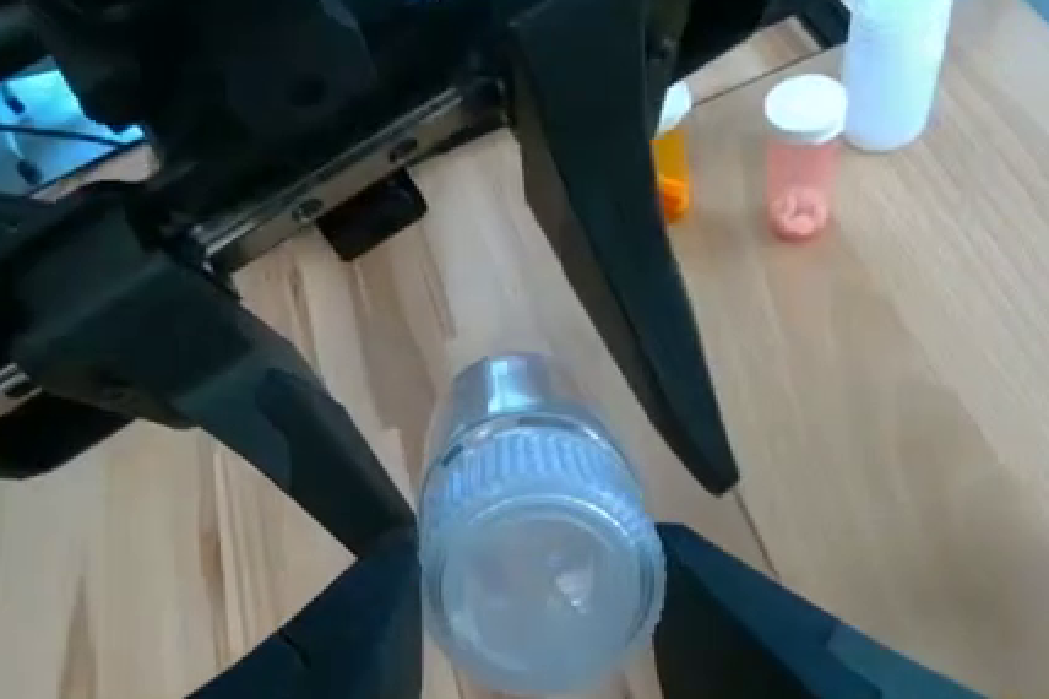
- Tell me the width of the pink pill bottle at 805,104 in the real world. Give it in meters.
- 0.022 metres
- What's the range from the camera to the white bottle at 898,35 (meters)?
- 0.284 metres
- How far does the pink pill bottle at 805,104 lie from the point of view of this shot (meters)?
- 0.270 metres
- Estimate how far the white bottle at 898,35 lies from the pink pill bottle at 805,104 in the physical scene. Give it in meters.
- 0.052 metres
